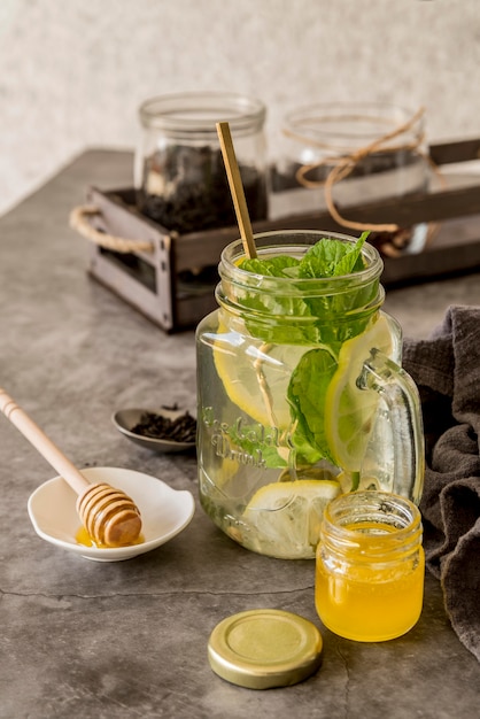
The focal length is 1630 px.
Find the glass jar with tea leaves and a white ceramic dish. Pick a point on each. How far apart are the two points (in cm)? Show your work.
Glass jar with tea leaves: at (199, 160), depth ≈ 93.0 cm
White ceramic dish: at (137, 486), depth ≈ 72.9 cm
Gap across the image ≈ 17.2 cm
Depth gap = 93.0 - 72.9 = 20.1 cm
Straight-line distance = sqrt(gap across the image^2 + depth gap^2) = sqrt(17.2^2 + 20.1^2) = 26.5 cm
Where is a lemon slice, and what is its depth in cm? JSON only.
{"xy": [354, 399], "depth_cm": 66.9}
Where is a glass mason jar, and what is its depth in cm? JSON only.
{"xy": [300, 399], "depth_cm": 66.3}
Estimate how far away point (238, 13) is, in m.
1.325
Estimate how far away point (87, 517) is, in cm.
68.8
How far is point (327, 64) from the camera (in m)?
1.317
